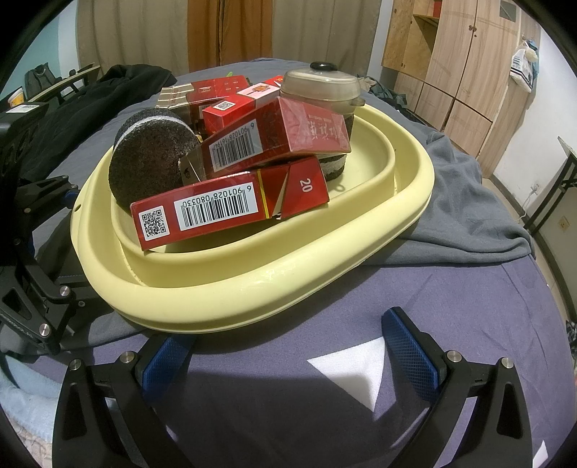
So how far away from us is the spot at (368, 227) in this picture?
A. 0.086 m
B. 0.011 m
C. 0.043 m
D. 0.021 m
A.
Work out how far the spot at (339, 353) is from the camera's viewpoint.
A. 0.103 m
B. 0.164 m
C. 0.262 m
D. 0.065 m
A.
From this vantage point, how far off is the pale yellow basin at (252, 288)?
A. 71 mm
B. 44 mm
A.
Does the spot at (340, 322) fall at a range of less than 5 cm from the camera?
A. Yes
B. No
B.
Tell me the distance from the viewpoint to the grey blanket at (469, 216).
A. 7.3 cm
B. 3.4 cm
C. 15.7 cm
C.
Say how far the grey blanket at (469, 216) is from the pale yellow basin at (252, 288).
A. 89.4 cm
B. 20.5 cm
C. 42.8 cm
B.
